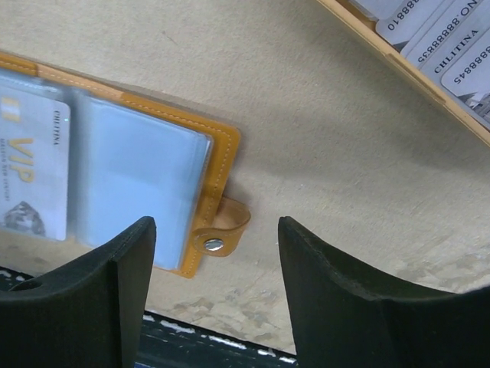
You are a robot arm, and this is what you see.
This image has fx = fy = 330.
What's the distance from my viewpoint to the card holder @ x=151, y=153? No need to be exact.
16 cm
Which direction, left or right, aligns the end effector with the card holder @ x=151, y=153?
left
How far ahead, along the approach direction, is the tan tray @ x=383, y=49 from the gripper fingers? No need to be exact.
1 cm
need to line the fingers up with the tan tray @ x=383, y=49, which way, left or right?
right
